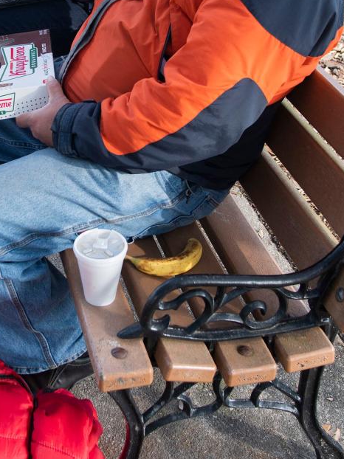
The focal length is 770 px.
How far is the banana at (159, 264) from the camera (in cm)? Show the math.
Endpoints: (126, 262), (200, 242)
Actual size ≈ 20.7 cm
Size in the image = √((200 − 126)² + (262 − 242)²) = 77 px
Depth = focal length × actual size / size in the image = 770 × 20.7 / 77 = 207.0 cm
